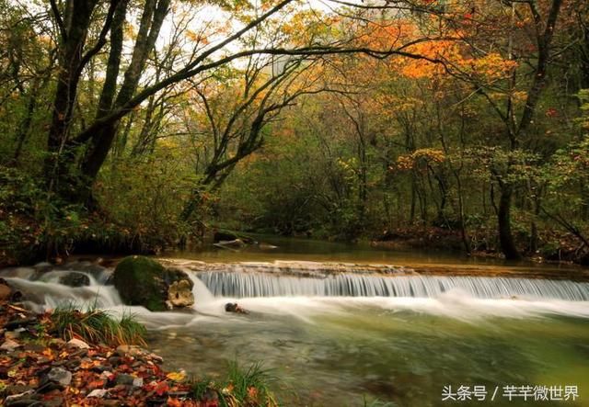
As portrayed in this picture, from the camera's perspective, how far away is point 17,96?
9.98m

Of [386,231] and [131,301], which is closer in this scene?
[131,301]

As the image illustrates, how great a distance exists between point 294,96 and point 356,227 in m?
11.8

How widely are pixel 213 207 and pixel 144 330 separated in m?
20.4

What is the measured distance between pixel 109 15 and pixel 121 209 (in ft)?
18.0

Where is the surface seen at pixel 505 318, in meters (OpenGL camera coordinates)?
(4.78, -2.60, -9.33)

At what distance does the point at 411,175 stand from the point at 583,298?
569 inches

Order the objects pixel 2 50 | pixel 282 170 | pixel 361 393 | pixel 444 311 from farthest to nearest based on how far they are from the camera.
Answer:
pixel 282 170
pixel 444 311
pixel 2 50
pixel 361 393

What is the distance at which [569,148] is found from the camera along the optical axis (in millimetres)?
16984

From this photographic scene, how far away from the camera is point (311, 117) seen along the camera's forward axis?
2809cm

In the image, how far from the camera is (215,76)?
10.9 metres

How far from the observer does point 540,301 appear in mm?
11211

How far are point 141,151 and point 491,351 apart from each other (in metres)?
13.3

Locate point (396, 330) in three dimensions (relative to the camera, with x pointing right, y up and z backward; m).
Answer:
(1.96, -2.44, -7.92)

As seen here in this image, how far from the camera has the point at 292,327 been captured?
786cm

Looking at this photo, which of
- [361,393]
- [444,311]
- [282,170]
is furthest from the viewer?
[282,170]

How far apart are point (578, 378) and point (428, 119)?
59.4ft

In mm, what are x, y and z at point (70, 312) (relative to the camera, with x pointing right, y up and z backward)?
(-3040, -1486, -5590)

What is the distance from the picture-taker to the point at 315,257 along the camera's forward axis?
15062 millimetres

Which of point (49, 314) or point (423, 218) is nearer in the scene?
point (49, 314)

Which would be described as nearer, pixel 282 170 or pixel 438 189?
pixel 438 189

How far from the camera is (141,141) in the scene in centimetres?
1609

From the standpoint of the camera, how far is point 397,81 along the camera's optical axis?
21.6 meters
